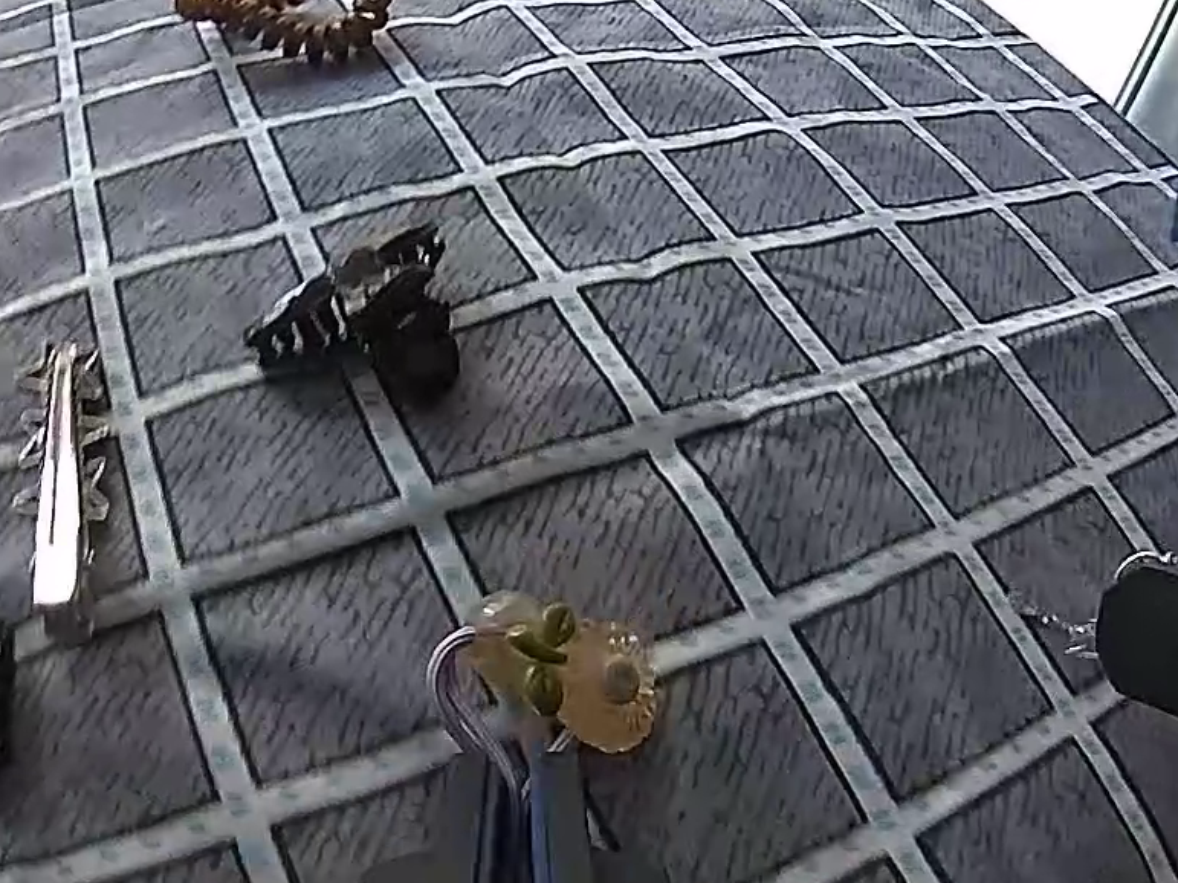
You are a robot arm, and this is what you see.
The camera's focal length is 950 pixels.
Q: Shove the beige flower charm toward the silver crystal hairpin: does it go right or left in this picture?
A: left
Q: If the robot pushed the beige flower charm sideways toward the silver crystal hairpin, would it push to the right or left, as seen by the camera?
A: left
